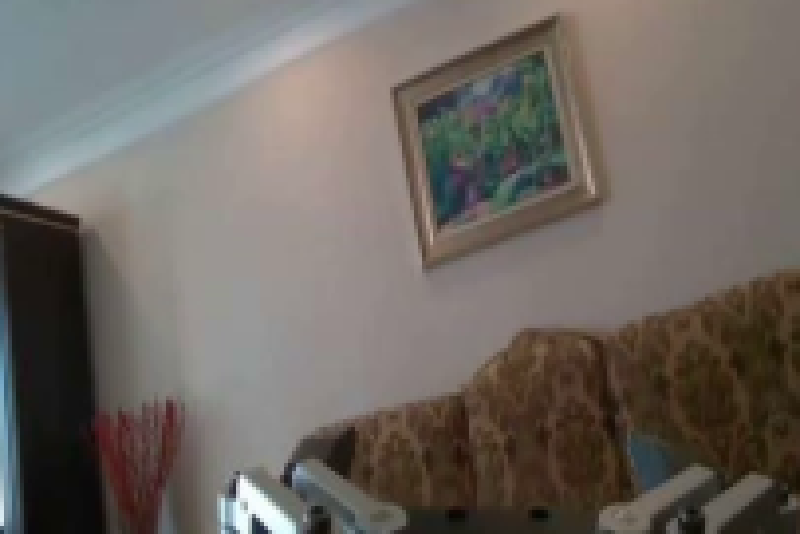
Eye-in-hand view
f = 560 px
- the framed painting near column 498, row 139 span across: 78 cm
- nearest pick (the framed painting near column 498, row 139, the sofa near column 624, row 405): the sofa
